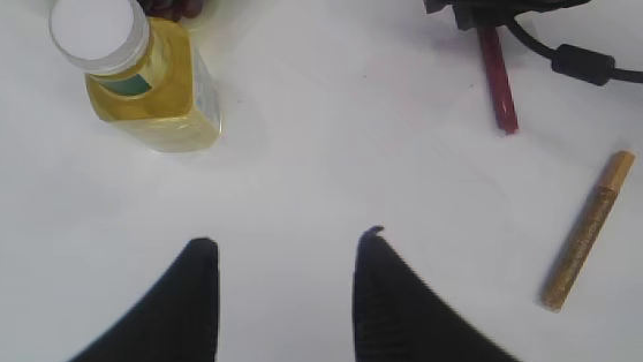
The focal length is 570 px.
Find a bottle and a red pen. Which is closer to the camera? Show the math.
Bottle: pixel (148, 78), depth ≈ 28.9 cm
Red pen: pixel (490, 44), depth ≈ 43.8 cm
Depths: 28.9 < 43.8
Answer: bottle
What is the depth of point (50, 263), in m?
0.432
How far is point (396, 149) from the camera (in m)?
0.435
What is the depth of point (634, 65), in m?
0.439
